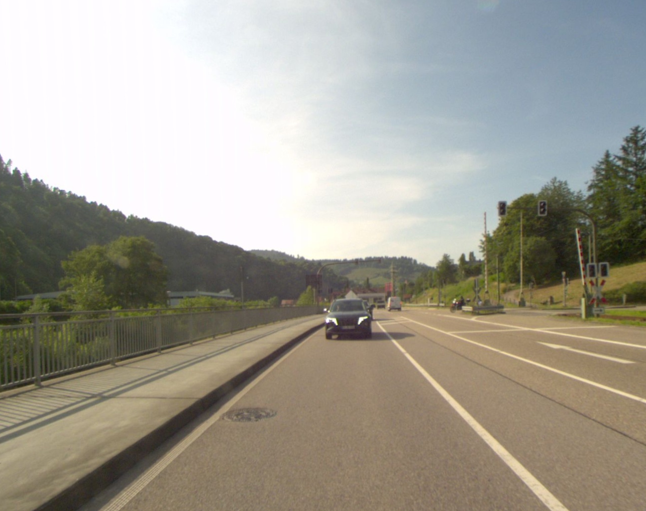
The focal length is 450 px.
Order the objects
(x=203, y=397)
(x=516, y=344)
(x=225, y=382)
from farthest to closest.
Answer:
1. (x=516, y=344)
2. (x=225, y=382)
3. (x=203, y=397)

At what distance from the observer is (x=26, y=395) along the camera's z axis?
24.5 feet

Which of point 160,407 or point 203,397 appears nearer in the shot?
point 160,407

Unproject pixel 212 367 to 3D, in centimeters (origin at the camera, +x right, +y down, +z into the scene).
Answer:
(-253, 258, 1024)

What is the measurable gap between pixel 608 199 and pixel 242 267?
233 ft

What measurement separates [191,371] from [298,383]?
2.54 metres

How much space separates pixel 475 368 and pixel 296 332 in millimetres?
11598

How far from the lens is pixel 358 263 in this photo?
58743 millimetres

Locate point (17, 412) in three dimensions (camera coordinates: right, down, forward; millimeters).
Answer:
(-4314, 2238, 6421)

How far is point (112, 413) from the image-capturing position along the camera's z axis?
20.5 feet

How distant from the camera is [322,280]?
5936 centimetres

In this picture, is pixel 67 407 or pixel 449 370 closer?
pixel 67 407

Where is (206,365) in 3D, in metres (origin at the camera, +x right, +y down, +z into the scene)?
(-2.78, 2.65, 10.75)

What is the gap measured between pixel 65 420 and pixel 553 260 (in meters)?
76.4

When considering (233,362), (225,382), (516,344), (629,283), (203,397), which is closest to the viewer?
(203,397)

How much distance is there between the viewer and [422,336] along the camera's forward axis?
19.3 meters

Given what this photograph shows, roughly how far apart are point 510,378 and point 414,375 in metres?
2.00

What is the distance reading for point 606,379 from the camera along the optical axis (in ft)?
27.1

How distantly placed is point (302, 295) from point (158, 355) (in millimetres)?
48148

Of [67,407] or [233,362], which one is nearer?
[67,407]

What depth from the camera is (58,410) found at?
6546mm

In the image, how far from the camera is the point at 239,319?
67.5 ft

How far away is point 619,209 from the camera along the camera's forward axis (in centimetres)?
7164
